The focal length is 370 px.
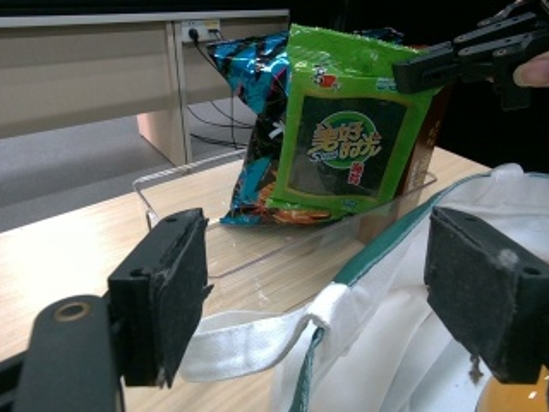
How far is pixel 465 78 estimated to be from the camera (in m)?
0.24

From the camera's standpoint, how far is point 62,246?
0.38 metres

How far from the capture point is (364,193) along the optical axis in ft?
1.08

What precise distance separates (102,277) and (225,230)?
128 millimetres

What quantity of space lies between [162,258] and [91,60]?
1.50 meters

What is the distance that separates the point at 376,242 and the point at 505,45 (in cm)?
15.4

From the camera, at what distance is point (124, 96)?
4.799 ft

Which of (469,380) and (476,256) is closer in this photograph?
(476,256)

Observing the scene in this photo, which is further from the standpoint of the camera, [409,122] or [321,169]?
[321,169]

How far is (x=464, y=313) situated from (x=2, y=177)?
6.584 feet

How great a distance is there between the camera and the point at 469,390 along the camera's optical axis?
0.845 ft

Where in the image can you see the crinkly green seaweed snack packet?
(349,129)

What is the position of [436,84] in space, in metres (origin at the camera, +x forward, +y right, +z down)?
(0.255, 0.113, -0.084)

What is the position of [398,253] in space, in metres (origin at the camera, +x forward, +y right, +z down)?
(0.185, 0.062, 0.024)

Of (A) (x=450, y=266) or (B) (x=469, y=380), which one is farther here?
(B) (x=469, y=380)

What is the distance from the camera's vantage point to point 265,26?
1.67 metres

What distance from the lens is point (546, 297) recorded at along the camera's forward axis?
0.07 meters

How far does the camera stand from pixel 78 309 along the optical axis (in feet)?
0.21
